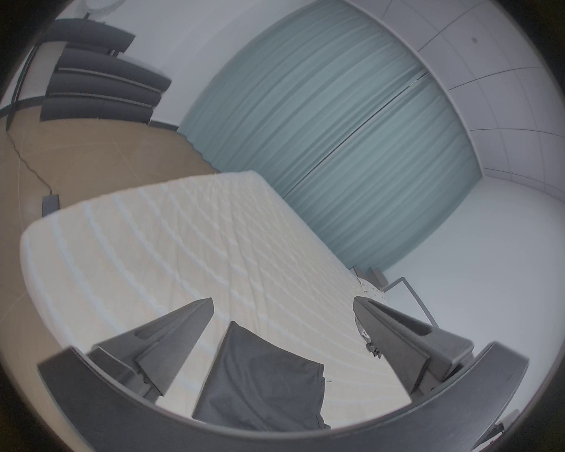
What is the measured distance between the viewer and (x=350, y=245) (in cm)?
181.5

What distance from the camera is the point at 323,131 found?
4.621 ft

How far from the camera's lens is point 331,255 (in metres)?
1.45

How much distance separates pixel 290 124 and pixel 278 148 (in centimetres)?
29.5

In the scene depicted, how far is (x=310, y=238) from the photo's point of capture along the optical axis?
1276 mm

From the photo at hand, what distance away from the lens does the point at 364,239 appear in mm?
1762

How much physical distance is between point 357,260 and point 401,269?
63.0 centimetres

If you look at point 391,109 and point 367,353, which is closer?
point 367,353

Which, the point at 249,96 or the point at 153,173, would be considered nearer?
the point at 153,173

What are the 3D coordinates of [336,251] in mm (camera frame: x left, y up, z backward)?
(-706, -326, -1866)

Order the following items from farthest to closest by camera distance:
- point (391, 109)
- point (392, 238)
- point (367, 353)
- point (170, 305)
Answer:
point (392, 238) → point (391, 109) → point (367, 353) → point (170, 305)

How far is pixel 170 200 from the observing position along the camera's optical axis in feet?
1.25

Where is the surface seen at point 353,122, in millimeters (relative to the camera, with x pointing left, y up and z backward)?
(-760, 1084, -1316)

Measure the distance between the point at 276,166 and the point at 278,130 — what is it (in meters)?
0.40

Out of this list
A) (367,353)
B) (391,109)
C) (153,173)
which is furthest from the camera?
(391,109)

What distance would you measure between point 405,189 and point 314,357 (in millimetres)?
1918

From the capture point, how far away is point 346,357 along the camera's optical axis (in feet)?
1.60

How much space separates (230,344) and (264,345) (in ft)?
0.30

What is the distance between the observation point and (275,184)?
5.515 feet

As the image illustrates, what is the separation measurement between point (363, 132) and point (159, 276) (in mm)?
1894

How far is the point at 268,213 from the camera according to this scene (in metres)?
0.91

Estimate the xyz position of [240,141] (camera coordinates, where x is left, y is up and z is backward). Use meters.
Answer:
(0.456, 0.954, -1.565)
